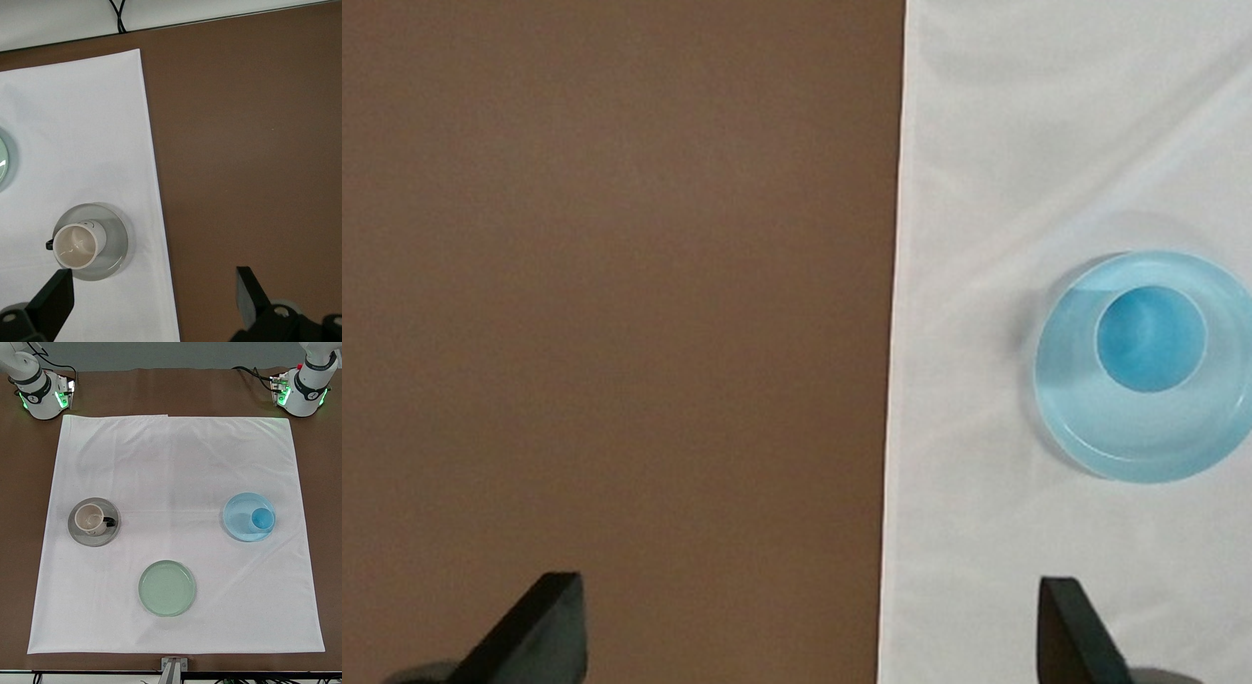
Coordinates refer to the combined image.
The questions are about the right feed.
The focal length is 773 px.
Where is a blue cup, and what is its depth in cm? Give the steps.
Pixel: (1149, 340)
Edges: (1153, 251), (1153, 481)
Span in pixels = 481 - 251 = 230 px
Real span ≈ 18.5 cm
Depth = focal length · real span / span in pixels = 773 · 18.5 / 230 = 62.2 cm
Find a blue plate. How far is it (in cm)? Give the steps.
Pixel: (1217, 421)
Edges: (1153, 251), (1153, 481)
Span in pixels = 481 - 251 = 230 px
Real span ≈ 18.5 cm
Depth = focal length · real span / span in pixels = 773 · 18.5 / 230 = 62.2 cm
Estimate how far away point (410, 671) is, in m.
0.670
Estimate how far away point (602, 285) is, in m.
0.622
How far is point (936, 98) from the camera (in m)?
0.596
